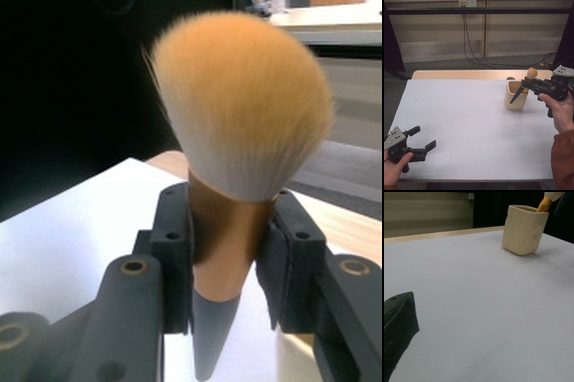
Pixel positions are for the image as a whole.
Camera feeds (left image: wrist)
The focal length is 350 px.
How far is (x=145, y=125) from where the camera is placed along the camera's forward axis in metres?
1.65

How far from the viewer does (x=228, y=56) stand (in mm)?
64

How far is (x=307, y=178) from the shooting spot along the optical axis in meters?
1.72

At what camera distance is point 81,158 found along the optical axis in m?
1.43

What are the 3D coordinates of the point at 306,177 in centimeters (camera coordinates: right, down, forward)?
(57.8, -6.8, 173.0)

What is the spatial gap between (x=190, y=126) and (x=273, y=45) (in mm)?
22

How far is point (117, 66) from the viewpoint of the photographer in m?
1.46

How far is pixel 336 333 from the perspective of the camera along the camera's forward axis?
69 mm

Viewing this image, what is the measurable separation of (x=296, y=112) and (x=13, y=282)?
0.47m

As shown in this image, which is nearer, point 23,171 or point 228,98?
point 228,98

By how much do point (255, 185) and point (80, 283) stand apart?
39.4cm

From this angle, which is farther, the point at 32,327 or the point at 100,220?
the point at 100,220

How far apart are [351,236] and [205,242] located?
0.41 m

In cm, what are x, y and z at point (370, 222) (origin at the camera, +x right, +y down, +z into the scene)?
(24.3, 4.2, 46.7)

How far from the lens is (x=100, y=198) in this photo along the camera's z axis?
23.10 inches

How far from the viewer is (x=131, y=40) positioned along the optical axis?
1.47 m

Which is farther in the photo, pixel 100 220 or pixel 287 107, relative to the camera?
pixel 100 220
